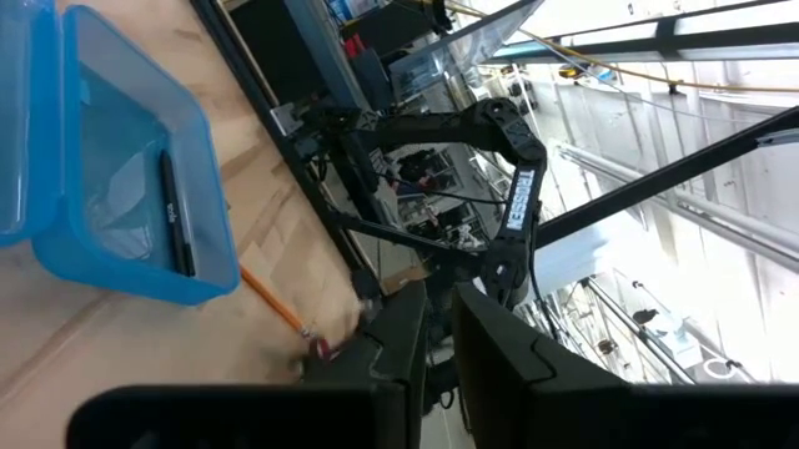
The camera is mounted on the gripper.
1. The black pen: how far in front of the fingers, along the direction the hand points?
around 0.160 m
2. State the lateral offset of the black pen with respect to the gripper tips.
left by 0.164 m
